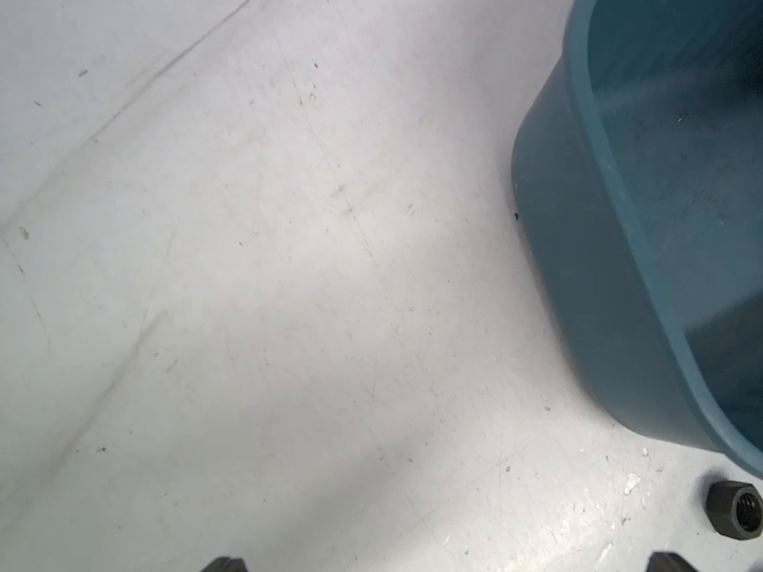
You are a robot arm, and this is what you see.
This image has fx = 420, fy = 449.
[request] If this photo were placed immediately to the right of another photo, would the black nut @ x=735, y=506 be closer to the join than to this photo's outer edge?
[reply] no
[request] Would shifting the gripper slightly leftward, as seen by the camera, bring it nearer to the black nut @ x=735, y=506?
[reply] no
